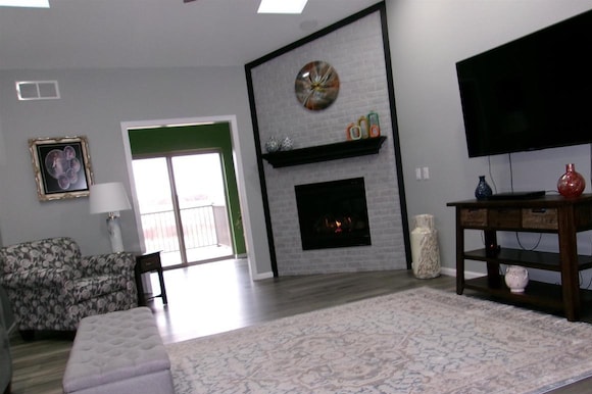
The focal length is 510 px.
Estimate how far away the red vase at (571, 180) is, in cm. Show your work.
Edge pixels: (571, 163), (571, 198)
Actual span ≈ 22.2 cm
Apparent span = 198 - 163 = 35 px
Distance = focal length * actual span / apparent span = 510 * 22.2 / 35 = 323.5 cm
